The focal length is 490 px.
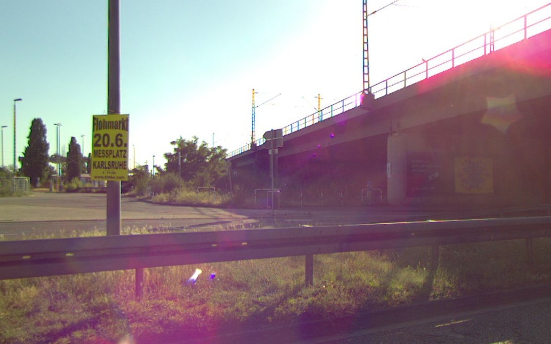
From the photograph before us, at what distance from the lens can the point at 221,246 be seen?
5.03m

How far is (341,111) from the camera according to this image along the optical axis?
1469 inches

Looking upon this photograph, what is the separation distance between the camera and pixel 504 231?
6823mm

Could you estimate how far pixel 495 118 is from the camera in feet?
93.8

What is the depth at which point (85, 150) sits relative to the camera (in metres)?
6.98

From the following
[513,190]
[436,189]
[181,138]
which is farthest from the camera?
[181,138]

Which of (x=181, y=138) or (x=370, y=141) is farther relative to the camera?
(x=181, y=138)

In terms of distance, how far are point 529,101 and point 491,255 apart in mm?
17473

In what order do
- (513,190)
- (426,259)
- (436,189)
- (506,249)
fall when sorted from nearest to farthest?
(426,259), (506,249), (436,189), (513,190)

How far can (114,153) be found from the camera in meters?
6.87

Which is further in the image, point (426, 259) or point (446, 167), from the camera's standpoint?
point (446, 167)

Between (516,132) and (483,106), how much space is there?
16.0 m

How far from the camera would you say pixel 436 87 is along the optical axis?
88.6 feet

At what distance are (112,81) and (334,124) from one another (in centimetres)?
3740

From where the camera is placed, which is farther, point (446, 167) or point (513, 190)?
point (513, 190)

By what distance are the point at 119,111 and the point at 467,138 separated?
3173 centimetres

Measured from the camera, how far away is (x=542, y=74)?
2015 centimetres

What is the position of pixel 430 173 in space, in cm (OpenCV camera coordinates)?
(1061, 9, 3304)

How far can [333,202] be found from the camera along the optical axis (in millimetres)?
30671

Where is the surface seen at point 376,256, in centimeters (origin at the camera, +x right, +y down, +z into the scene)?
(164, 130, 778)

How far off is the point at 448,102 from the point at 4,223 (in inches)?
872

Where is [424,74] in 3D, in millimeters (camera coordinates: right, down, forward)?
(7987, -5001, 25784)

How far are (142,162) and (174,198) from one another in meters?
29.7
